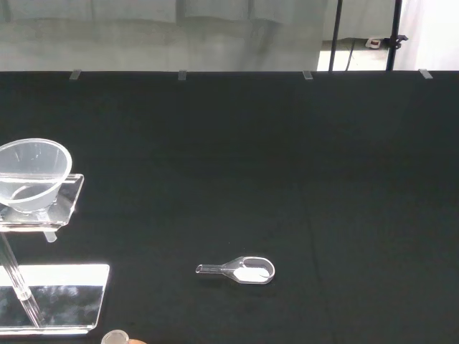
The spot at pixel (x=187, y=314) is 0.0 cm above the table.
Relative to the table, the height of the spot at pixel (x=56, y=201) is 18.5 cm.
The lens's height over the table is 49.4 cm.
